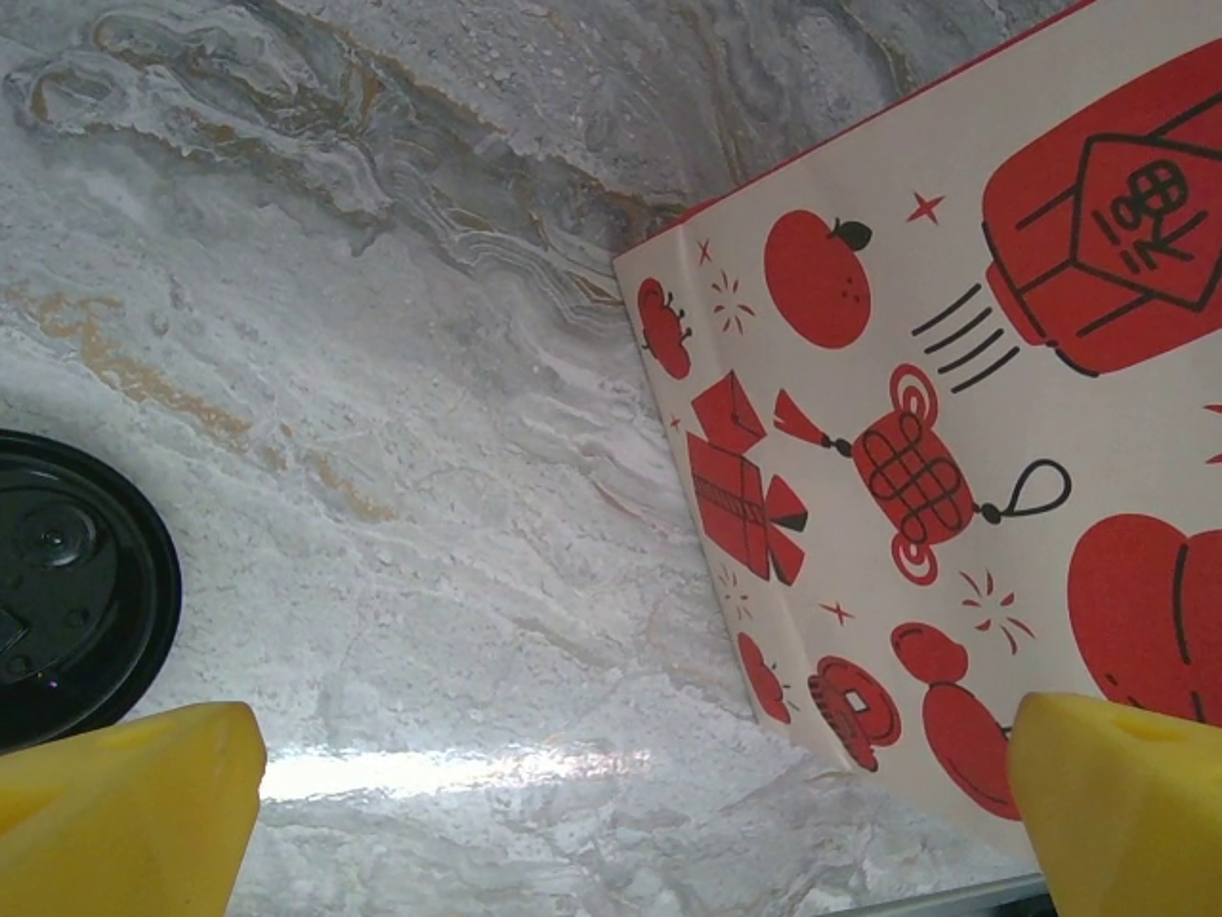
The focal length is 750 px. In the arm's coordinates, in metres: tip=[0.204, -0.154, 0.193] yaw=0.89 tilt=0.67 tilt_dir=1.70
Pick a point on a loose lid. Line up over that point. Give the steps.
Loose lid: at (67, 583)
Spot straight below the gripper: (375, 572)
Offset right in the image ≈ -0.085 m
Offset up in the image ≈ 0.003 m
Image right, in the arm's axes = (cos(yaw), sin(yaw)) = (cos(0.89), sin(0.89)) = (0.629, 0.777)
Image up, in the arm's axes = (-sin(yaw), cos(yaw)) = (-0.777, 0.629)
Move = offset right * image right + offset up * image up = -0.085 * (0.629, 0.777) + 0.003 * (-0.777, 0.629) = (-0.056, -0.064) m
Target = tip + move = (0.204, -0.154) + (-0.056, -0.064) = (0.148, -0.218) m
Length of the move = sqrt((-0.056)^2 + (-0.064)^2) = 0.085 m
Lined up already (within 0.02 m)? 0.085 >= 0.02, so no
